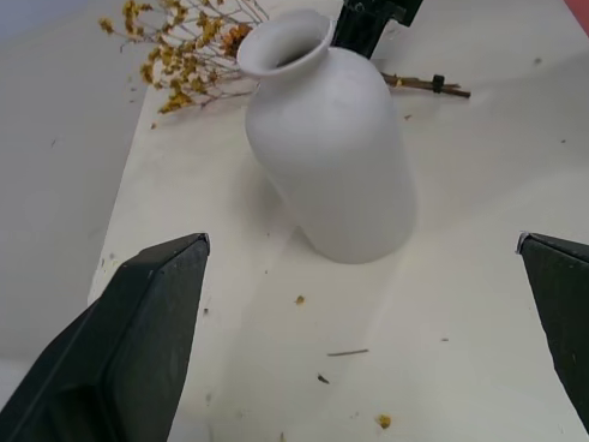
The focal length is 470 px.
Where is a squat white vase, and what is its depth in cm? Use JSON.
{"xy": [322, 123], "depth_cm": 21.6}
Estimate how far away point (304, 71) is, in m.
0.209
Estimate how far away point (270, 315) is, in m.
0.295
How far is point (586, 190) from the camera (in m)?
0.270
